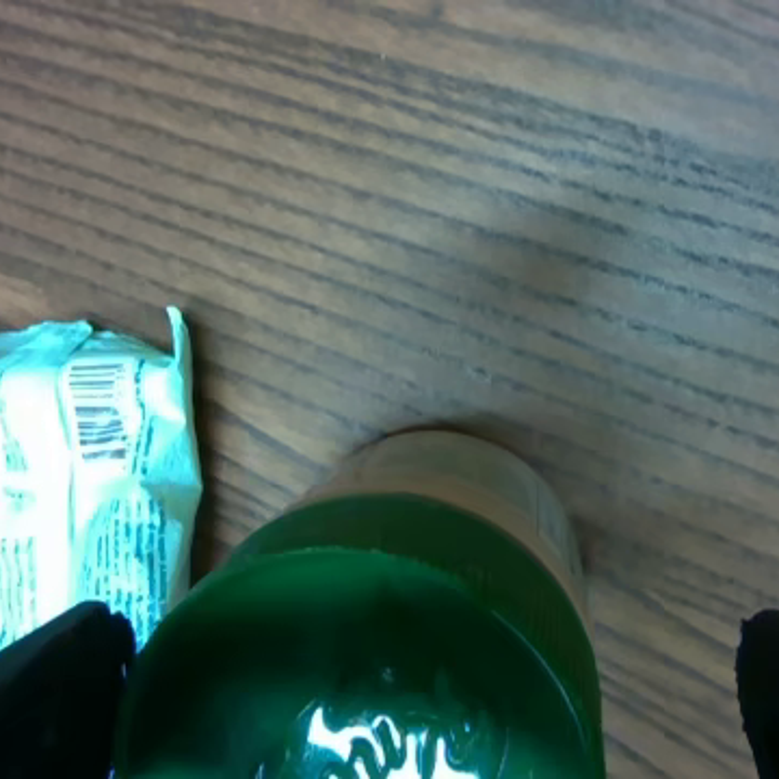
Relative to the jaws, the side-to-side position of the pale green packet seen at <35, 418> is 9.5 centimetres left.
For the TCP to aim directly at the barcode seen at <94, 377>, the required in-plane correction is 8.1 centimetres left and 0.7 centimetres up.
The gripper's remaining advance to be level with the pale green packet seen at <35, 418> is 7.0 centimetres.
